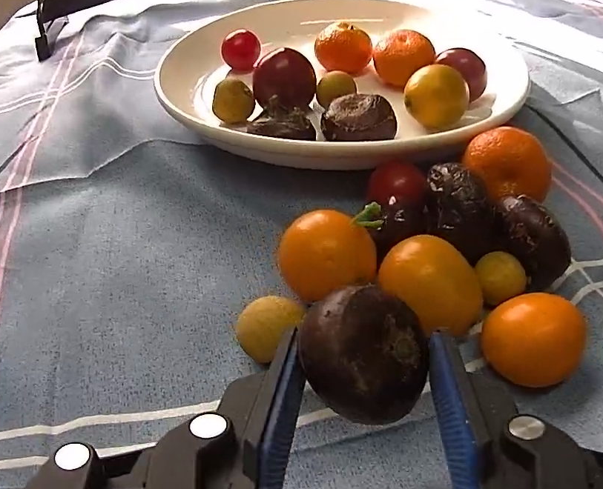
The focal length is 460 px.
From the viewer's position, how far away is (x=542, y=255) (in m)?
0.16

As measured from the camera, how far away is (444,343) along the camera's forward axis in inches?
4.30

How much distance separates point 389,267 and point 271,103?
128mm

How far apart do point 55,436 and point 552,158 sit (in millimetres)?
304

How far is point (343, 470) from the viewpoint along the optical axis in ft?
0.45

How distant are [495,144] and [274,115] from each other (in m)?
0.12

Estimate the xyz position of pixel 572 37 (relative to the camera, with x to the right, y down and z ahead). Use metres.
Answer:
(0.300, -0.237, 0.411)

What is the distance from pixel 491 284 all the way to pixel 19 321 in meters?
0.21

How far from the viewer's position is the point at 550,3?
49.4cm

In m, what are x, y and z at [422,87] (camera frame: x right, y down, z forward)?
(0.068, -0.091, 0.245)

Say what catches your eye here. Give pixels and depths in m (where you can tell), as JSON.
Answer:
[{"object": "white plate", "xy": [489, 112]}, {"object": "dark brown water chestnut", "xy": [363, 364]}, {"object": "blue striped tablecloth", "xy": [73, 261], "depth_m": 0.213}]

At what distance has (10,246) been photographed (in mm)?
223

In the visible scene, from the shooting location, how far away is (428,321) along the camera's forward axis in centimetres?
15.6

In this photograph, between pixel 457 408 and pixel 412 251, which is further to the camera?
pixel 412 251

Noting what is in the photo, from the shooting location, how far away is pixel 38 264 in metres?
0.21

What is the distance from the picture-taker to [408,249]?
0.16 meters

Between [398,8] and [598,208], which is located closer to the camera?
[598,208]

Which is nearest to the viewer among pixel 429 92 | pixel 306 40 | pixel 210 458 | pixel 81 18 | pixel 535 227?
pixel 210 458
